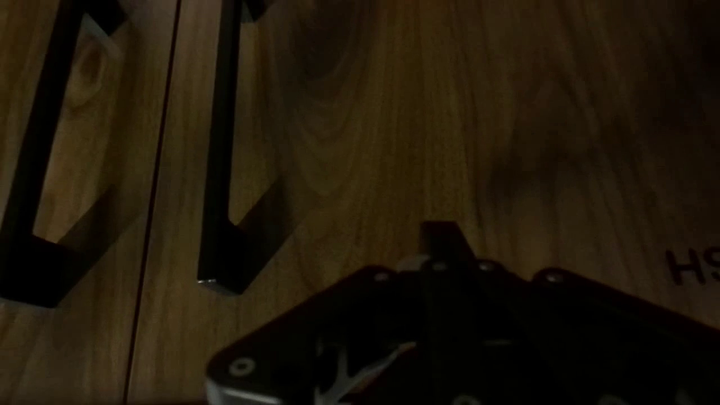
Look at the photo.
Q1. Quick one: depth of point (440, 122) (millimeters)?
A1. 240 millimeters.

Q2. What's the distance from my viewpoint to point (211, 94) (millimeters)?
A2. 260 millimeters.

Q3. Tell me the distance from the camera to the door seen at (382, 139). Measure in millimeters.
A3. 239 millimeters.

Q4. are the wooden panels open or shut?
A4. they look shut

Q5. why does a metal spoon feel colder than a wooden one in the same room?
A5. metal conducts heat away from your hand faster than wood does.

Q6. What's the distance to point (665, 179) from the camera position (millimeters)?
A6. 217 millimeters.

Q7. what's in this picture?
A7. a dim view of wood-grain panels with two long black handles, and part of a dark gripper at the bottom.

